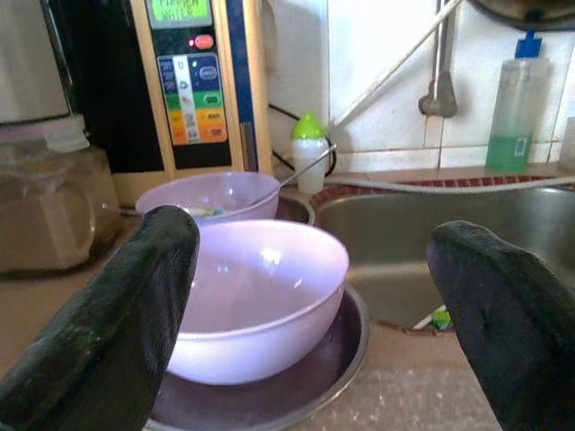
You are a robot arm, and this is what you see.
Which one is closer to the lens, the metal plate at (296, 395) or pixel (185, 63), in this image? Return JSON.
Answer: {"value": "metal plate at (296, 395)"}
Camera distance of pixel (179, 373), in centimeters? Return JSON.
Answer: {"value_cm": 19.5}
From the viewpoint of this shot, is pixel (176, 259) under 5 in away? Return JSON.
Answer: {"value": true}
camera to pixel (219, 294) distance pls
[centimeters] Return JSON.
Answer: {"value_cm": 26.4}
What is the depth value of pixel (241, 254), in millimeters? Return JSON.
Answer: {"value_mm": 282}
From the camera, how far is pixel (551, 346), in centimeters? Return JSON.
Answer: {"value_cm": 5.9}
